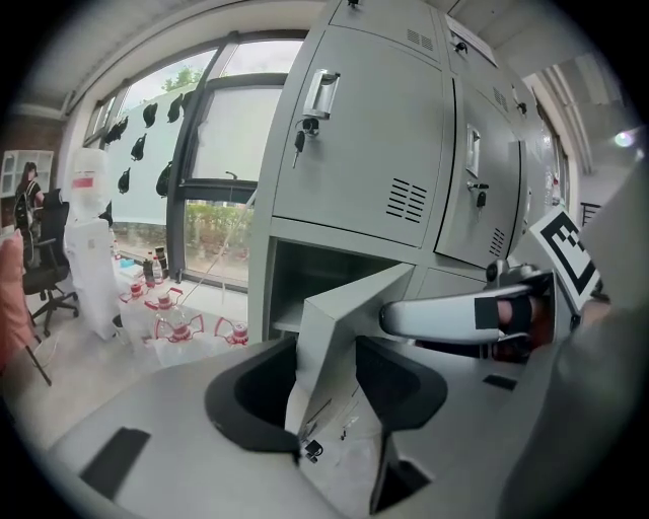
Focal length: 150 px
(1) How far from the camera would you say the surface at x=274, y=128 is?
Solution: Approx. 188mm
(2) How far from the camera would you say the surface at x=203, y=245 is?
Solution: Approx. 1032mm
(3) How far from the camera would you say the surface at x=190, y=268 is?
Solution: Approx. 1077mm
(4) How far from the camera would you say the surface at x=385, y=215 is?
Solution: Approx. 236mm
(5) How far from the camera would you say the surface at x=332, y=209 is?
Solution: Approx. 230mm
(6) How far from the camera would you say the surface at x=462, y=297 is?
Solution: Approx. 74mm
